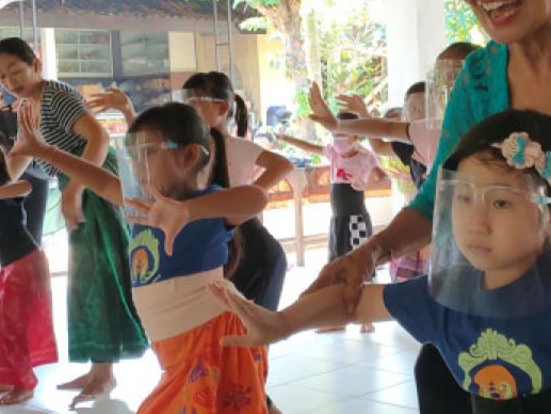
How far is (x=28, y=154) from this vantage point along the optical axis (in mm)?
3048

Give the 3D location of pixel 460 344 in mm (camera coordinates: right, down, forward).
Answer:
(280, 207, 1563)

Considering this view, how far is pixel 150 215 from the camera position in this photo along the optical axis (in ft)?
8.13

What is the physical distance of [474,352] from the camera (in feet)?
5.06

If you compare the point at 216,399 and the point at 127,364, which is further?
the point at 127,364

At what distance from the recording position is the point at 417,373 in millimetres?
2050

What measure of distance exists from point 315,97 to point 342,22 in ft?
36.9

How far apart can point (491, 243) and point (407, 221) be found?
30cm

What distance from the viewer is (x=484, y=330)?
60.0 inches

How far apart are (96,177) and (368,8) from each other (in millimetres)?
12286

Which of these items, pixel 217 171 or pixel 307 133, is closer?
pixel 217 171

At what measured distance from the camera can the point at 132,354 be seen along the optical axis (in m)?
4.93

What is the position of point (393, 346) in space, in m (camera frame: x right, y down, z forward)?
(0.64, 0.75, 5.60)

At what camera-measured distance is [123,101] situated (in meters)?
3.74

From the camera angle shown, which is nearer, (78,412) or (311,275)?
(78,412)

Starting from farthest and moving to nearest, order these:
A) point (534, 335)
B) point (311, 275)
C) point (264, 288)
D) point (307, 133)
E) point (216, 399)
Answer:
point (307, 133), point (311, 275), point (264, 288), point (216, 399), point (534, 335)

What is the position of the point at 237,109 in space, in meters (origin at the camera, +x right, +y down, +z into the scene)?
(-0.16, -0.40, 4.38)

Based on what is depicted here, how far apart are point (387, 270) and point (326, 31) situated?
326 inches

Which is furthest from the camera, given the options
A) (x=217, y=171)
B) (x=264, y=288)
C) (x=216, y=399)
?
(x=264, y=288)

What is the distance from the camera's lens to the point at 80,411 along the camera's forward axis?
460cm

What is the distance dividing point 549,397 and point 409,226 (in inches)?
15.4

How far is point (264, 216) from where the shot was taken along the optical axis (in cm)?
1144

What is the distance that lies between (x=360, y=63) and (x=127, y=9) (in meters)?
3.56
